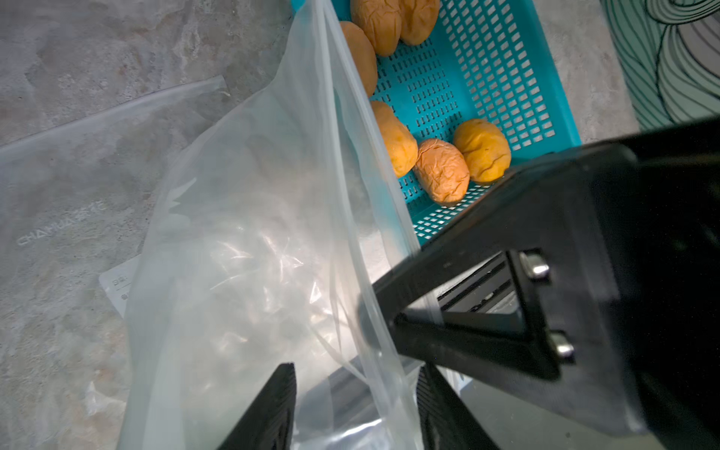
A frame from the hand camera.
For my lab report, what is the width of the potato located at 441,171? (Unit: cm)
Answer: About 5.7 centimeters.
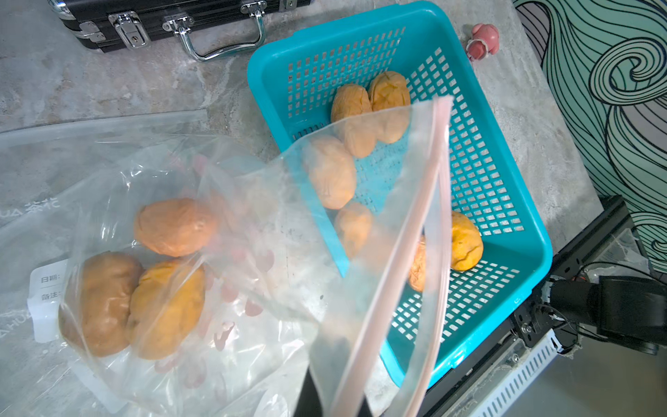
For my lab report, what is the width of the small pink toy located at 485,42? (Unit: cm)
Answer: About 5.5 centimeters.
